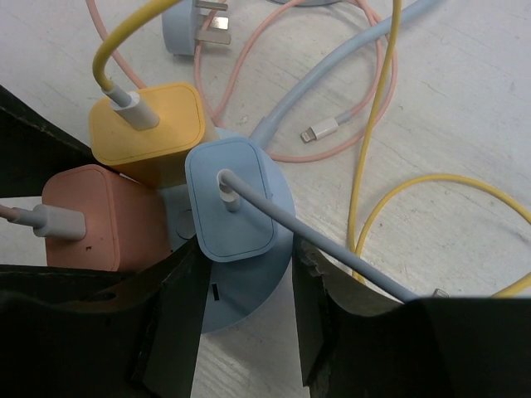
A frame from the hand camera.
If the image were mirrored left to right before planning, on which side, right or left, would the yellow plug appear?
right
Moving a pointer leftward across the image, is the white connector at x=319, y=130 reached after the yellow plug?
no
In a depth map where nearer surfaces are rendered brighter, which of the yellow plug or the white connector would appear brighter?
the yellow plug
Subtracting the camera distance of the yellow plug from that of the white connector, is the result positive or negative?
positive
